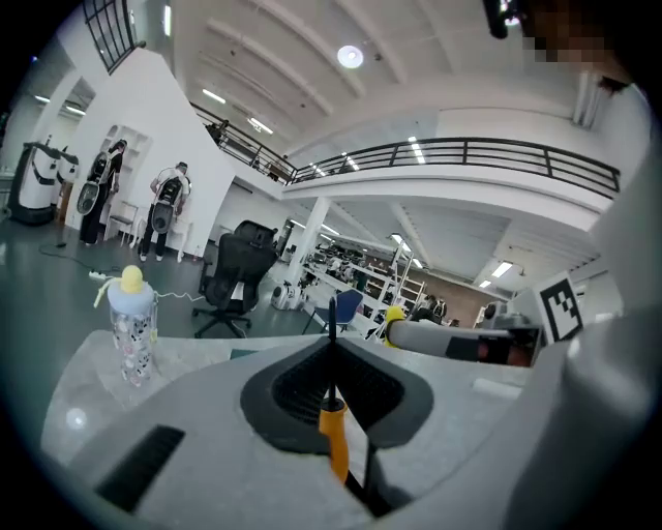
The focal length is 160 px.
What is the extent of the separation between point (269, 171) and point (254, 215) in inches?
65.33

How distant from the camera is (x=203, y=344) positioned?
14.01 inches

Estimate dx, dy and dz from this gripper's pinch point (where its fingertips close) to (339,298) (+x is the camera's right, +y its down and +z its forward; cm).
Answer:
(11.8, 49.4, 207.7)

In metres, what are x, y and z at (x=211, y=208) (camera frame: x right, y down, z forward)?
(-2.448, -1.063, 2.664)

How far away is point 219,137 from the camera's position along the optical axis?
3264mm

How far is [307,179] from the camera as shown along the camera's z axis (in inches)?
177.84

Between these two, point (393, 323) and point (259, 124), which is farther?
point (259, 124)

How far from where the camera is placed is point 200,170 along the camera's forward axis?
7.467ft

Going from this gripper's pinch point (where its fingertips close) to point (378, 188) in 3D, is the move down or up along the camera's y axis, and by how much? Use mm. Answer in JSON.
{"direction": "up", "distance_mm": 1228}

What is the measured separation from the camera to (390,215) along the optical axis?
11.884 feet

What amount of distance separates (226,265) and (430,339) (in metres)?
1.399

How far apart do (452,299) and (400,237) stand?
3339 millimetres

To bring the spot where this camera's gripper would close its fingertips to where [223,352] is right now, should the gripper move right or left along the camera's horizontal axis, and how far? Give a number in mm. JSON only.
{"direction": "left", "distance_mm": 328}

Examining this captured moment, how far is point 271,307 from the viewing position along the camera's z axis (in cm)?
247.3

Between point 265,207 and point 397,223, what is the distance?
178.26 inches

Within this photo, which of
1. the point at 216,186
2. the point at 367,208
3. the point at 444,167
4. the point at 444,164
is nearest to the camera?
the point at 444,167

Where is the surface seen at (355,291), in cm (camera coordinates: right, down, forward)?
(33.9, 43.3, 213.3)

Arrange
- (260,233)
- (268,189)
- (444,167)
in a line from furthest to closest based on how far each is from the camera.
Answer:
1. (268,189)
2. (444,167)
3. (260,233)

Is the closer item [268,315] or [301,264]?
[268,315]

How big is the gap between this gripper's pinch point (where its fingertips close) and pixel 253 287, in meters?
1.482

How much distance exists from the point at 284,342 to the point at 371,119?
16.578 feet

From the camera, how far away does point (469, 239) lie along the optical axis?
8.814 feet

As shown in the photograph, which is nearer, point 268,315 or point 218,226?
point 268,315

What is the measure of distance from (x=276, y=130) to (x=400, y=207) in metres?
6.795

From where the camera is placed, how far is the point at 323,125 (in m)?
4.719

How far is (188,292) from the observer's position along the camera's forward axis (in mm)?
1624

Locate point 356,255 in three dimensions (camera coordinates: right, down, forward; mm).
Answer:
(444, -91, 2699)
